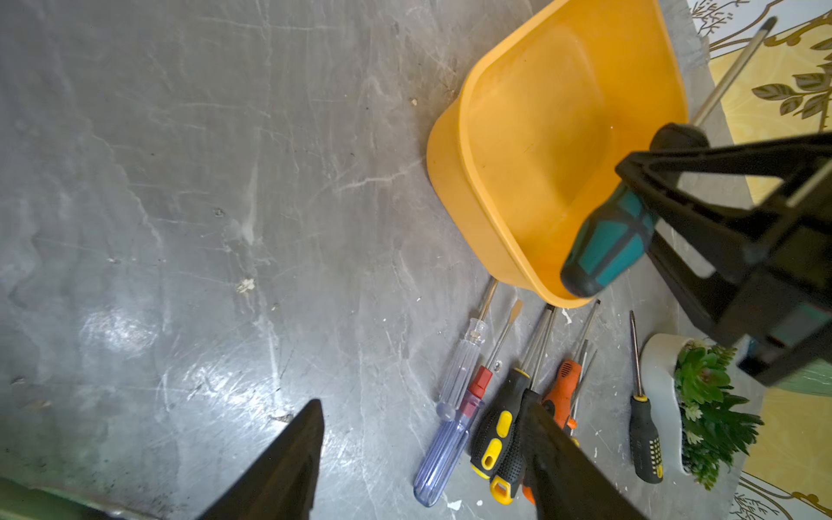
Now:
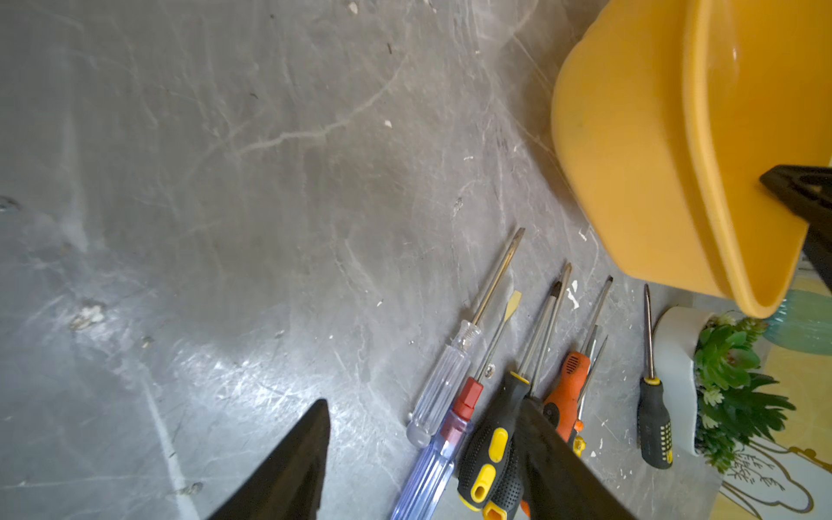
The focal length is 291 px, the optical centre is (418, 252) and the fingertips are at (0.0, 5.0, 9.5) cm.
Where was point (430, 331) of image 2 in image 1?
[453, 326]
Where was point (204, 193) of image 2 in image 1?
[319, 213]
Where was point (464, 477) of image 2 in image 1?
[477, 449]
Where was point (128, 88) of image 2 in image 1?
[287, 149]
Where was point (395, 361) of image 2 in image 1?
[427, 345]
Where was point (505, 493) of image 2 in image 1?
[510, 468]
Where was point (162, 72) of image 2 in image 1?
[305, 140]
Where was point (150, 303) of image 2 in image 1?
[280, 281]
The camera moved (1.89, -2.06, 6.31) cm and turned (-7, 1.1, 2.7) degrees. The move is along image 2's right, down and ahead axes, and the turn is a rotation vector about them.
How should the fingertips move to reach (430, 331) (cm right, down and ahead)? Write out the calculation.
In image 1: (453, 326)
Lens distortion: small
Without the rotation = (453, 326) rotated by (7, -1.1, -2.7) degrees = (449, 287)
Shift in y = 287 - 331 = -44 px
Pixels from centre = 287 - 252 = 35 px
Depth = (focal length × move down - pixels from centre × move ahead) / shift = (291 × (-2.06) - 35 × 6.31) / (-44) = (-599.46 - 220.85) / (-44) = -820.31 / (-44) = 18.6 cm
Right of the camera ≈ 0.8 cm
Down from the camera ≈ 4.7 cm
From the fingertips = (right, down, depth) - fingertips = (0.8, 4.7, 18.6) - (0.0, 5.0, 9.5) = (0.8, -0.3, 9.1) cm
Between the fingers? no
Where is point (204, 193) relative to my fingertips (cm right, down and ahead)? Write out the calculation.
In image 1: (319, 213)
Lens distortion: small
Without the rotation = (319, 213) rotated by (7, -1.1, -2.7) degrees = (308, 181)
Shift in x = 308 - 204 = 104 px
Pixels from centre = 308 - 418 = -110 px
Depth = (focal length × move right - pixels from centre × move ahead) / shift = (291 × 1.89 - (-110) × 6.31) / 104 = (549.99 - (-694.1)) / 104 = 1244.09 / 104 = 12.0 cm
Right of the camera = (x - centre x) × depth / focal length = (204 - 418) × 12.0 / 291 = -8.8 cm
Down from the camera = (y - centre y) × depth / focal length = (193 - 252) × 12.0 / 291 = -2.4 cm
From the fingertips = (right, down, depth) - fingertips = (-8.8, -2.4, 12.0) - (0.0, 5.0, 9.5) = (-8.8, -7.4, 2.5) cm
Between the fingers? no
